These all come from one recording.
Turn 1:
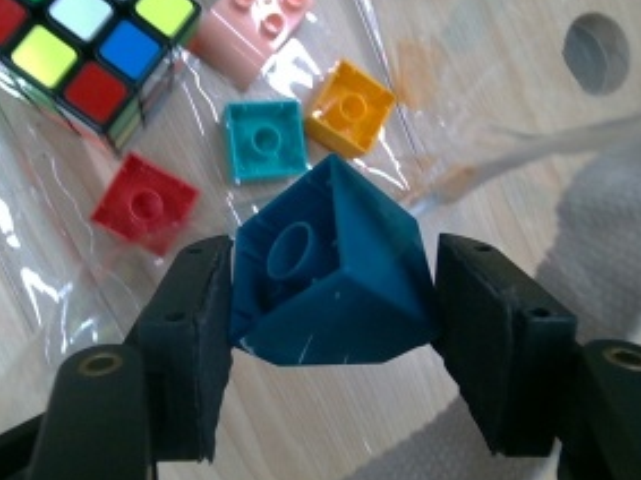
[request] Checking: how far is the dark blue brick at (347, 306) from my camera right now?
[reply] About 8.5 centimetres.
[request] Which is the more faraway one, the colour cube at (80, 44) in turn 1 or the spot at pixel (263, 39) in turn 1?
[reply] The spot at pixel (263, 39) in turn 1, it's more distant.
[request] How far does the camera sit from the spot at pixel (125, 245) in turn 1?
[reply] The camera is 20.9 centimetres from the spot at pixel (125, 245) in turn 1.
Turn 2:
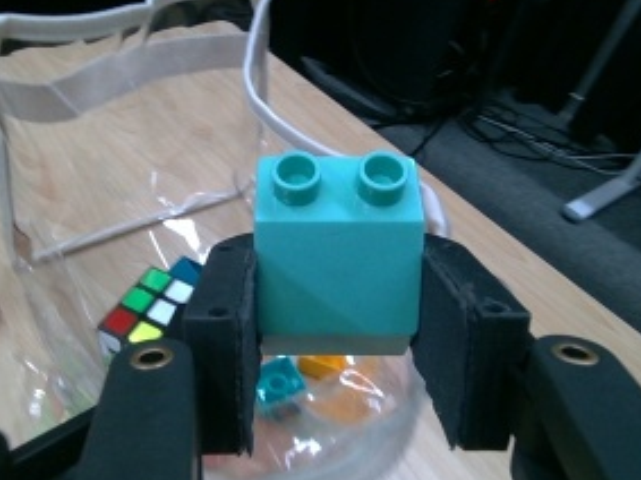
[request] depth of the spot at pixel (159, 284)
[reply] It's 30.9 centimetres away.
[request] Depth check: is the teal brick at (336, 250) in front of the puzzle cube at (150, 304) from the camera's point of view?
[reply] yes
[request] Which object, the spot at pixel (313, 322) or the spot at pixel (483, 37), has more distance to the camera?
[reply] The more distant is the spot at pixel (483, 37).
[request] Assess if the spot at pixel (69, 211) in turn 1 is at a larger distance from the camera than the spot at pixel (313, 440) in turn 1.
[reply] no
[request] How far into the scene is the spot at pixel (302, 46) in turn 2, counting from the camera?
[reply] The spot at pixel (302, 46) in turn 2 sits about 180.7 centimetres away.
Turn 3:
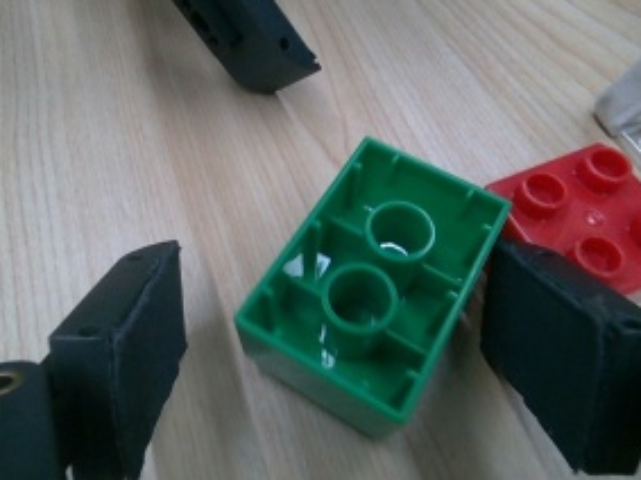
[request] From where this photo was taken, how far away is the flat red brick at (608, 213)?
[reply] It's 10.1 centimetres away.
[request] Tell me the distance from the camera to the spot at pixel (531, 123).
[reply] The depth is 14.0 centimetres.
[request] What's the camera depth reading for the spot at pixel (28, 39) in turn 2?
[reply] The depth is 21.8 centimetres.
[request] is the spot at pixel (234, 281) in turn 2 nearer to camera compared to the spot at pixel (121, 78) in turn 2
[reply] yes
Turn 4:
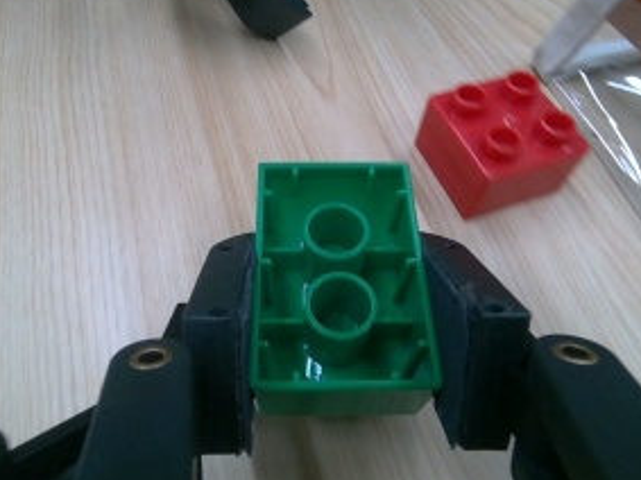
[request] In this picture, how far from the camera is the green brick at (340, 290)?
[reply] Somewhere near 8.4 centimetres.
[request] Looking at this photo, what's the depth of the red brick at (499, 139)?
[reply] That's 12.9 centimetres.
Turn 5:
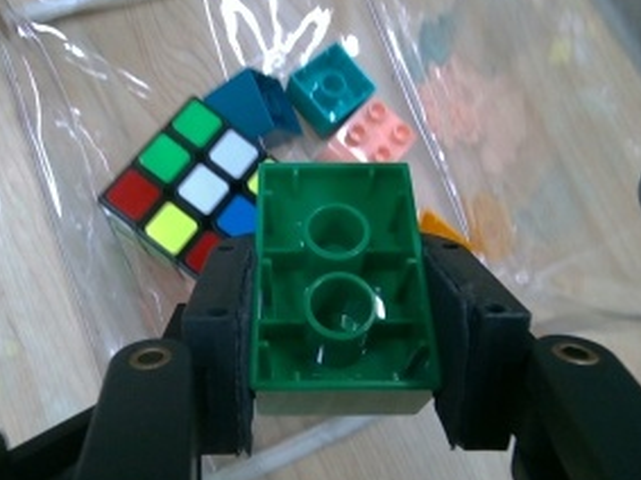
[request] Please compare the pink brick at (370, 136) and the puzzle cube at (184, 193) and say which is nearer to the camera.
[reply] Going with the puzzle cube.
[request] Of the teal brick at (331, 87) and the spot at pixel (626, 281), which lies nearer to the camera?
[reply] The teal brick at (331, 87), it seems.
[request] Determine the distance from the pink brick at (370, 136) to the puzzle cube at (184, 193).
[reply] ~10.4 centimetres
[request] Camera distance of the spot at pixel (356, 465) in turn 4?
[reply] 10.5 centimetres from the camera.
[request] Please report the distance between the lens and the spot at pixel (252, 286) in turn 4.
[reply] I'd say 8.2 centimetres.
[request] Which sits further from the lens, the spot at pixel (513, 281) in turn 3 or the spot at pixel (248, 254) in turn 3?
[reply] the spot at pixel (248, 254) in turn 3
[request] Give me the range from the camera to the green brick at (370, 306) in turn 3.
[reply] Estimated at 8.4 centimetres.
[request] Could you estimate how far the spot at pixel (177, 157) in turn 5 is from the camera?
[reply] Estimated at 18.3 centimetres.
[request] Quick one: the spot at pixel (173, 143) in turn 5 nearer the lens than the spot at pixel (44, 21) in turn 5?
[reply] yes
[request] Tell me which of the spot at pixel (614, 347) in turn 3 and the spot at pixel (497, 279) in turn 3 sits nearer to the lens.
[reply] Pretty sure it's the spot at pixel (614, 347) in turn 3.
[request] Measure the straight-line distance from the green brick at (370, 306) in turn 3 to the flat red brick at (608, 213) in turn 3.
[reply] 5.4 centimetres
